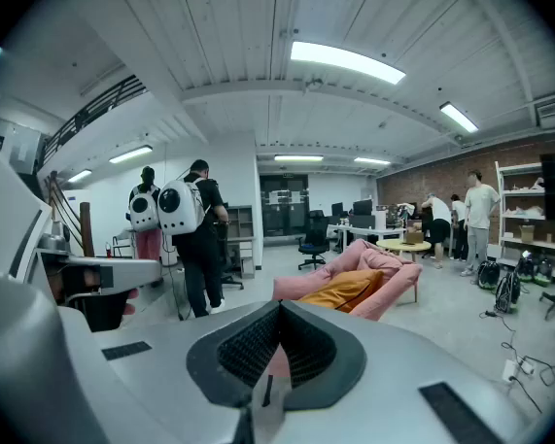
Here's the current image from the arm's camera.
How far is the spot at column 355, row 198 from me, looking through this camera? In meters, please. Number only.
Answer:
5.16
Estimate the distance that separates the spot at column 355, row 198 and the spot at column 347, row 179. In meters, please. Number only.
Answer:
0.79
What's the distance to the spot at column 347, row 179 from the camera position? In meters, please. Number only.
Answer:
5.10
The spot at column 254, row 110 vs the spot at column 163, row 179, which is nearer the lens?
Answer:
spot at column 254, row 110
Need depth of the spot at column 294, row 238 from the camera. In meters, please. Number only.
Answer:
4.98
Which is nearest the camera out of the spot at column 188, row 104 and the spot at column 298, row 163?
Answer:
spot at column 188, row 104
